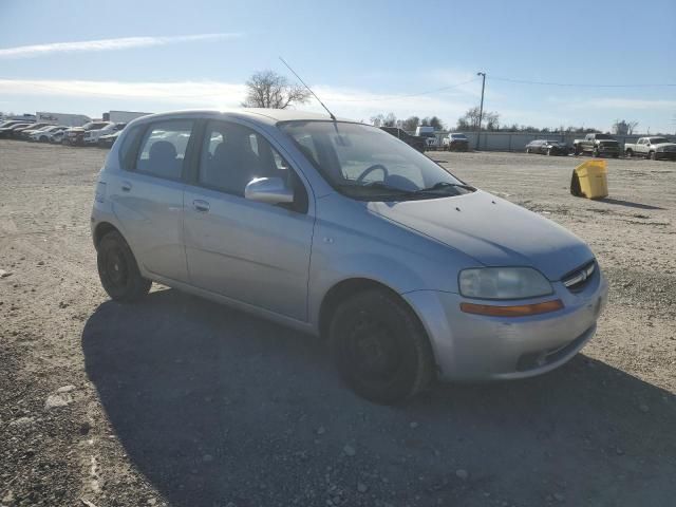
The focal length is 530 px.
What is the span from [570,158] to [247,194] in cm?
4100

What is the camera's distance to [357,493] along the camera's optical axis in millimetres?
2467

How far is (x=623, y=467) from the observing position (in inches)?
105

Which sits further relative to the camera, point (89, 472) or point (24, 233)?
point (24, 233)

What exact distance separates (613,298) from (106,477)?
4.67 meters

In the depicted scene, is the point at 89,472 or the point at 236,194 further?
the point at 236,194

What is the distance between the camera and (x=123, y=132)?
493 cm

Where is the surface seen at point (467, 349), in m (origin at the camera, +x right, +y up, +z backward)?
(0.68, -0.50, -2.80)

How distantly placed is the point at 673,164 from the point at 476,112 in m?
50.1

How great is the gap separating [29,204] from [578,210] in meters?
11.0

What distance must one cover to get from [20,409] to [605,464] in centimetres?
322

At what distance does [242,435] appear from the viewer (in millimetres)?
2893

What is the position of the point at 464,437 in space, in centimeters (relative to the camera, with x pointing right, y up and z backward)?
(69, -101, -292)

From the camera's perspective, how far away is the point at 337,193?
331 centimetres

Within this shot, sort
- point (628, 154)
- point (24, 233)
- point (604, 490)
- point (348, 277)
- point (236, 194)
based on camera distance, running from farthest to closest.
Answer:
point (628, 154) > point (24, 233) > point (236, 194) > point (348, 277) > point (604, 490)

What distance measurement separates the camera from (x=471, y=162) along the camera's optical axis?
1257 inches

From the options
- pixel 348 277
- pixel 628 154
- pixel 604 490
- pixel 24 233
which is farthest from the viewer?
pixel 628 154

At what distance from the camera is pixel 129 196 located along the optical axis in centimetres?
447

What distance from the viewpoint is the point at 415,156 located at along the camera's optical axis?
14.1 feet

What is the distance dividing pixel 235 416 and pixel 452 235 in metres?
1.63

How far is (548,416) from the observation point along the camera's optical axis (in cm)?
312

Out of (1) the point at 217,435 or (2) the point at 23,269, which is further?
(2) the point at 23,269

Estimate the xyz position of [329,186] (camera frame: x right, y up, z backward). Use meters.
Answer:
(-0.06, 0.42, -3.36)
